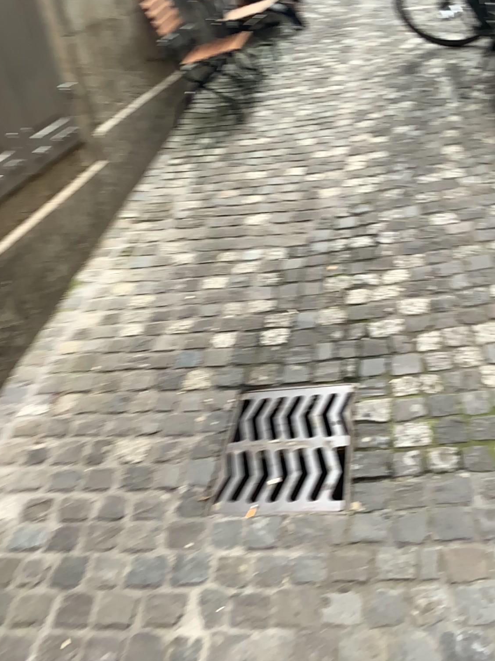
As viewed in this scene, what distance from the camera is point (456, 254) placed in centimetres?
266

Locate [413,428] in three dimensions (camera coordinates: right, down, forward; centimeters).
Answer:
(47, 28, 199)

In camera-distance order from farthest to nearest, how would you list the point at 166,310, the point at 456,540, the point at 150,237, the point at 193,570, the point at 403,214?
the point at 150,237 > the point at 403,214 > the point at 166,310 > the point at 193,570 > the point at 456,540

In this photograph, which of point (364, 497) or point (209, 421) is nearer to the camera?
point (364, 497)

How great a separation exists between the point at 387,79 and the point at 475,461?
11.6 ft

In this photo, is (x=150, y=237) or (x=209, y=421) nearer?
(x=209, y=421)

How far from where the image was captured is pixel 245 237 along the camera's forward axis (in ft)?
10.6

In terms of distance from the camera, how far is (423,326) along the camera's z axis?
7.75ft

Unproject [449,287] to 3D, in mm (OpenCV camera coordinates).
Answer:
(722, -156, 2500)

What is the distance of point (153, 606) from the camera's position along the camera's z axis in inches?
67.1

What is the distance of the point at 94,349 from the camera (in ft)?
8.82

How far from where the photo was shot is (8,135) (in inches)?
106

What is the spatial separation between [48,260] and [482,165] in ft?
6.60

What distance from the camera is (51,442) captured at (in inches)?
90.0

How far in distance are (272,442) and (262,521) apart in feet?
1.00

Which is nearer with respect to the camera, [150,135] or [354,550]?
[354,550]

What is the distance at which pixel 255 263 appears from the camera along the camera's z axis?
300cm

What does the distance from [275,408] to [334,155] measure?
6.67ft

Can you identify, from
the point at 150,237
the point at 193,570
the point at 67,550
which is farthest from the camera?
the point at 150,237

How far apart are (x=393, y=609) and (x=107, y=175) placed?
2.63 metres

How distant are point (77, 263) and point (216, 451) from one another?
4.57ft

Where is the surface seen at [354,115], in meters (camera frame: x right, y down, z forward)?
(0.66, -1.32, 4.25)

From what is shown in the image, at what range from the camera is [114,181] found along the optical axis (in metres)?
3.60
